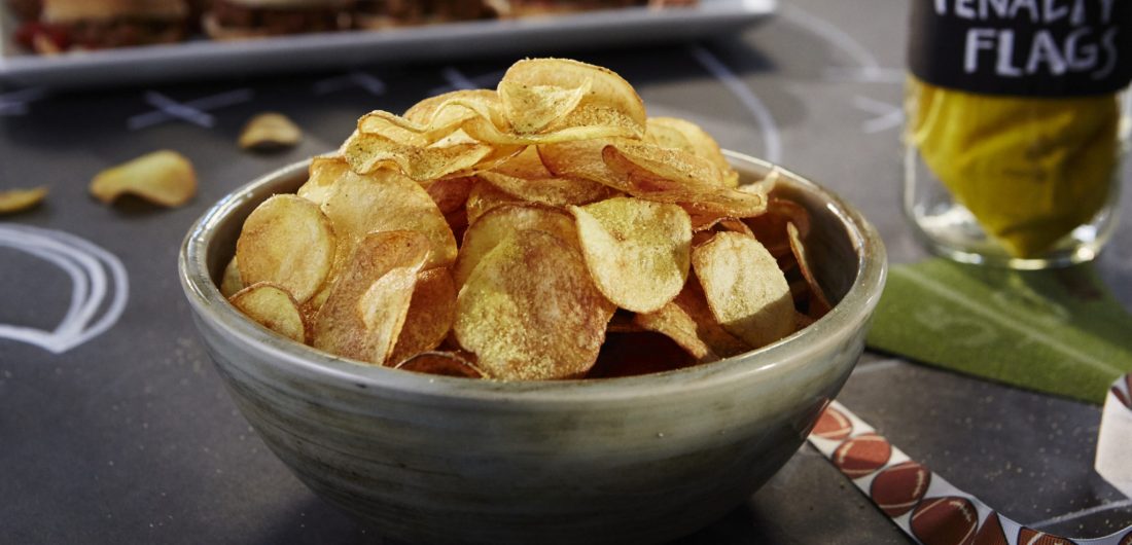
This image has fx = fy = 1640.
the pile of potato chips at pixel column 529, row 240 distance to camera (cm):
46.8
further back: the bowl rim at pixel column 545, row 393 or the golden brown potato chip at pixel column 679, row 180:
golden brown potato chip
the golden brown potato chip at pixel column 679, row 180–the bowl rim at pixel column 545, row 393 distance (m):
0.096
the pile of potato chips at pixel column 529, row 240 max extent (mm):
167
